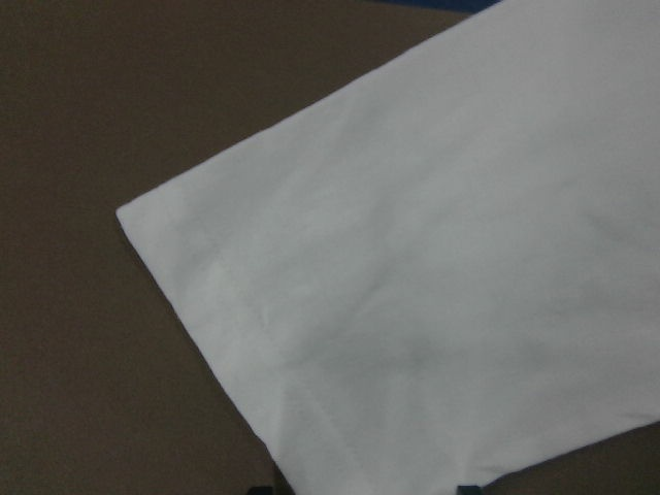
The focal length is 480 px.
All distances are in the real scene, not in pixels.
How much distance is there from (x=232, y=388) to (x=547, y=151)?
0.407 feet

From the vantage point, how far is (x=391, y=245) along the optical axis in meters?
0.15

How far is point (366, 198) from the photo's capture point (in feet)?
0.49

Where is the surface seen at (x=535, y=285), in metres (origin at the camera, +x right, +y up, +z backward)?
(0.066, -0.011, -0.154)

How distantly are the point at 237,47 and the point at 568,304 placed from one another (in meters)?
0.13

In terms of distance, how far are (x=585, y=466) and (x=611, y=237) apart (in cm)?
7.6

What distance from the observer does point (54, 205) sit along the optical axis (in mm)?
144

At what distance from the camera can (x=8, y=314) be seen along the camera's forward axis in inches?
5.69

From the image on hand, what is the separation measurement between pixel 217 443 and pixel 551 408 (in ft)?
0.35

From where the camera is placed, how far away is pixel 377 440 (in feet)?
0.50

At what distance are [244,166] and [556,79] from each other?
0.333 feet

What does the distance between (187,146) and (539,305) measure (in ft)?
0.40

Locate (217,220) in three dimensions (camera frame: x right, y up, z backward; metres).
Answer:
(-0.035, 0.009, -0.147)

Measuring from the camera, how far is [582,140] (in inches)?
6.00

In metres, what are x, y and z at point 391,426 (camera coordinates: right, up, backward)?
(0.019, -0.056, -0.153)

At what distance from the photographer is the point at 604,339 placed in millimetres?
156

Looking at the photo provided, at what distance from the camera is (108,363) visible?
5.79 inches

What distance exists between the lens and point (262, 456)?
5.96 inches
